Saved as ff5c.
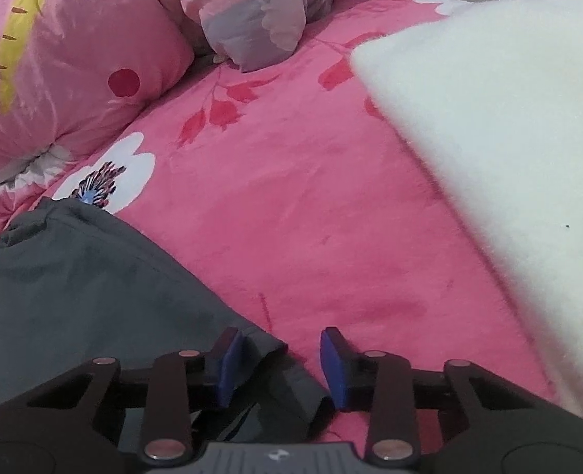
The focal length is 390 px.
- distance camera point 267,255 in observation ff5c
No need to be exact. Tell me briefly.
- It's roughly 183 millimeters from the lens.
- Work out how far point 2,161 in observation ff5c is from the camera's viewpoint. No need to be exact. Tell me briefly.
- The depth is 488 millimeters.
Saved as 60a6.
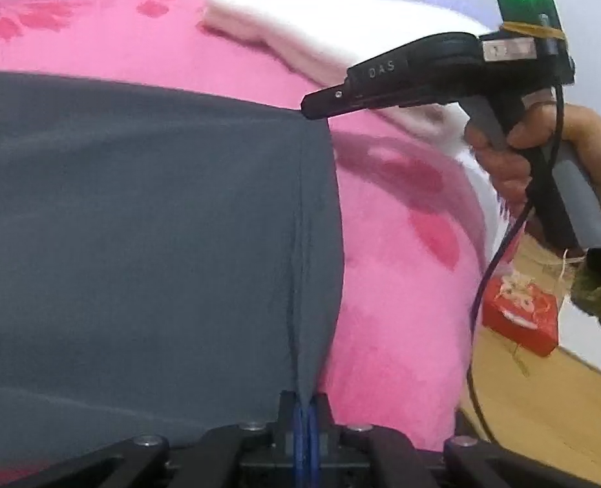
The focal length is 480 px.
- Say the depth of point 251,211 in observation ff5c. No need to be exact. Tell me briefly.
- It's roughly 211 millimeters from the lens.
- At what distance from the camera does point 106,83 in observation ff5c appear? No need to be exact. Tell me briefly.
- Roughly 466 millimeters from the viewpoint.
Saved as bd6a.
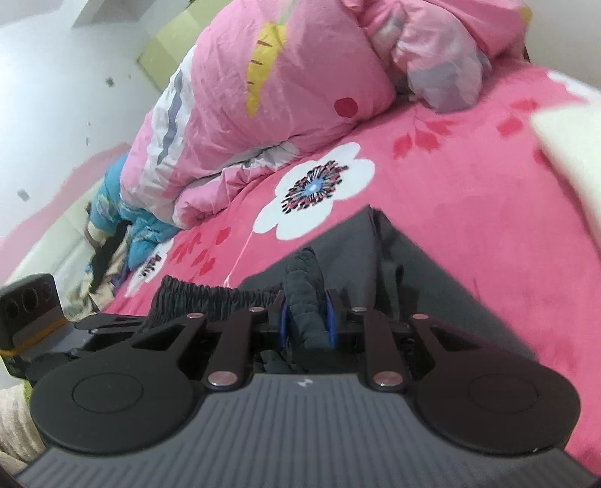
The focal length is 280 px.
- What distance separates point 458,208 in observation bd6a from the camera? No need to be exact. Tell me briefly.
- Estimated at 208 millimeters.
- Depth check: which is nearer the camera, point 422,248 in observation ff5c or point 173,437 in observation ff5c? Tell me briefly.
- Point 173,437 in observation ff5c sits closer.
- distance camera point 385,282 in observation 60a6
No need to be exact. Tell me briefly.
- It's about 235 millimeters away.
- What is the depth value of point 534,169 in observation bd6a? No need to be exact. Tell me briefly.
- The depth is 179 millimeters.
